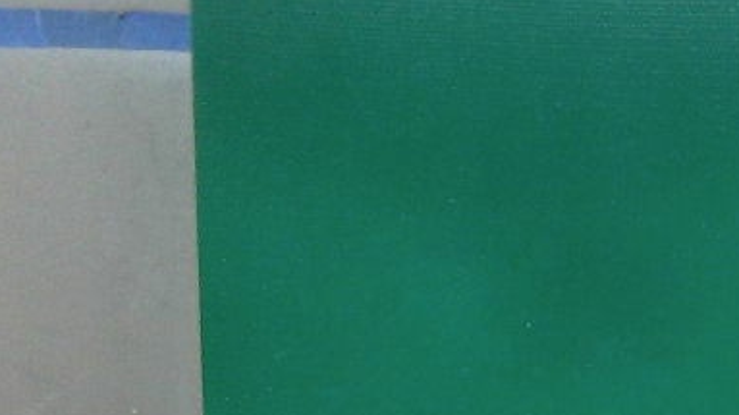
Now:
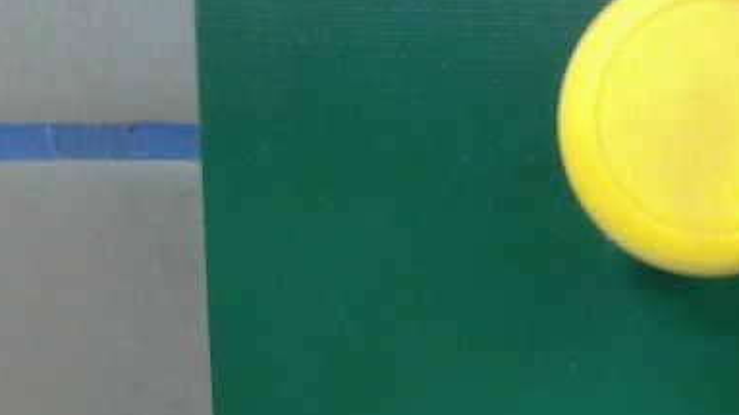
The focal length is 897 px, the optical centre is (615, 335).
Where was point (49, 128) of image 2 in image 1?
[38, 14]
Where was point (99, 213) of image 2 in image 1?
[87, 102]
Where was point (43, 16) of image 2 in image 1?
out of view
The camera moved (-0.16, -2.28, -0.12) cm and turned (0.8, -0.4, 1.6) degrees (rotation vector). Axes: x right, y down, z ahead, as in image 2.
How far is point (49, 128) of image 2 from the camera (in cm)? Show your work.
Same point in image 1: (38, 14)
Lens distortion: small
Corrected for the turn = (38, 14) rotated by (-0.8, 0.4, -1.6) degrees = (41, 45)
Disparity in y = 45 - 128 = -83 px
Pixels from centre = 45 - 335 = -290 px
Depth = (focal length * move down - pixels from centre * move ahead) / disparity = (897 * (-2.28) - (-290) * (-0.12)) / (-83) = (-2045.16 - 34.8) / (-83) = -2079.96 / (-83) = 25.1 cm
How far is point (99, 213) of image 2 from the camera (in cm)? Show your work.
Same point in image 1: (87, 102)
Lens distortion: small
Corrected for the turn = (87, 102) rotated by (-0.8, 0.4, -1.6) degrees = (91, 131)
Disparity in y = 131 - 213 = -82 px
Pixels from centre = 131 - 335 = -204 px
Depth = (focal length * move down - pixels from centre * move ahead) / disparity = (897 * (-2.28) - (-204) * (-0.12)) / (-82) = (-2045.16 - 24.48) / (-82) = -2069.64 / (-82) = 25.2 cm
